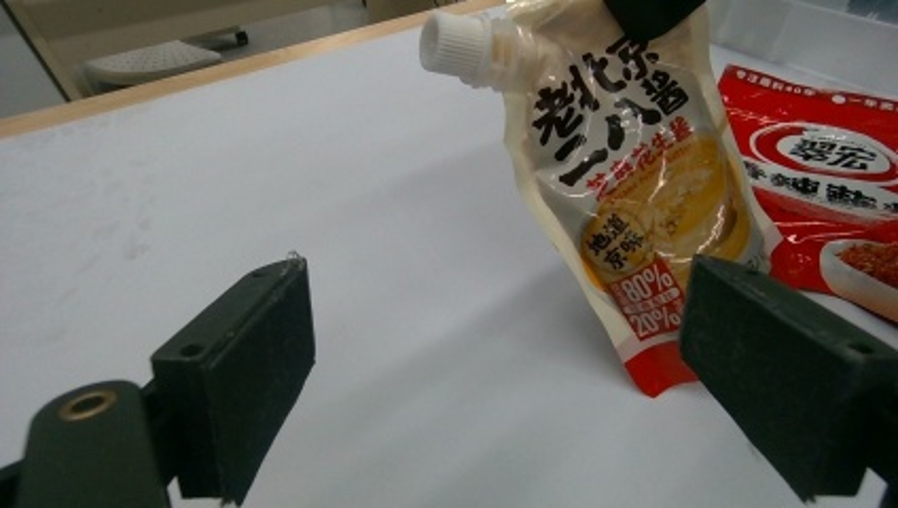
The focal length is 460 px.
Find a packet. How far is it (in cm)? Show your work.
Position in the image: (638, 195)
Opposite edges: (536, 215), (717, 94)
Span in the image = sqrt((717 - 536)^2 + (215 - 94)^2) = 218 px
True span ≈ 7.9 cm
Distance = focal length * true span / span in the image = 460 * 7.9 / 218 = 16.7 cm
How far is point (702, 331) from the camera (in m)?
0.090
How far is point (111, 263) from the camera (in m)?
0.241
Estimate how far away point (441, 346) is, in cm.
20.3
